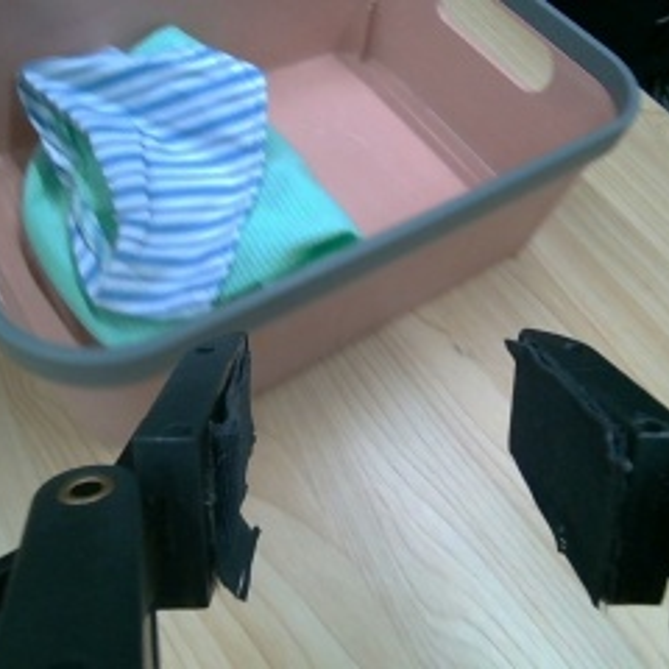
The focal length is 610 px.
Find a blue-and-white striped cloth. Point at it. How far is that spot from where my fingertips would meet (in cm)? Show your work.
Where the fingertips would meet: pixel (378, 380), depth ≈ 11.2 cm
Blue-and-white striped cloth: pixel (149, 121), depth ≈ 27.5 cm
Forward = object depth - fingertip depth = 27.5 - 11.2 = 16.3 cm
Right of the fingertips ≈ -9.1 cm
Down from the fingertips ≈ -10.6 cm
Straight-line distance = sqrt(forward^2 + right^2 + down^2) = sqrt(16.3^2 + (-9.1)^2 + (-10.6)^2) = 21.5 cm
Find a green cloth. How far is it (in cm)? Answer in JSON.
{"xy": [299, 229], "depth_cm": 25.7}
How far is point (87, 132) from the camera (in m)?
0.25
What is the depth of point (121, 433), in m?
0.21
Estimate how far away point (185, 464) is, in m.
0.07
